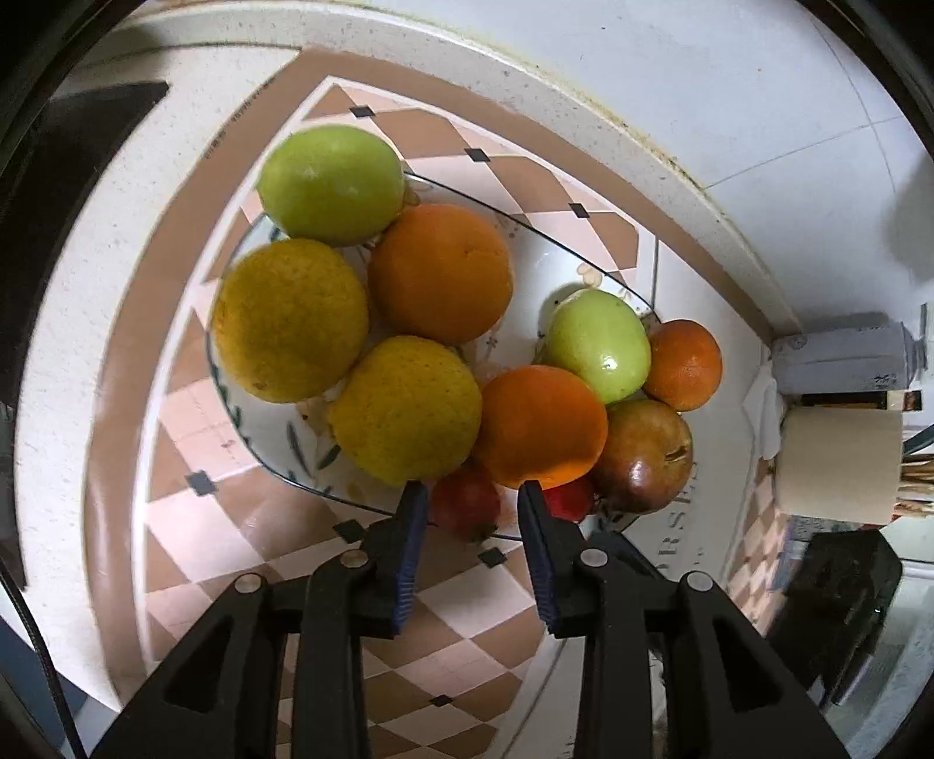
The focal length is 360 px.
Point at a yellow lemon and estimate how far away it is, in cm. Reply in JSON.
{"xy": [407, 412], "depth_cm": 11.8}
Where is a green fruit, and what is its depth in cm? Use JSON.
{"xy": [332, 185], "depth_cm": 10.0}
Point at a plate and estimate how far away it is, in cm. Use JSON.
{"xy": [290, 438], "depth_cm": 14.2}
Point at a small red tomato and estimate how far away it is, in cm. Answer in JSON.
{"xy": [465, 504], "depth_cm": 13.5}
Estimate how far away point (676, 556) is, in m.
0.258
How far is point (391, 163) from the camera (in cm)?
11.3
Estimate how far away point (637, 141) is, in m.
0.198
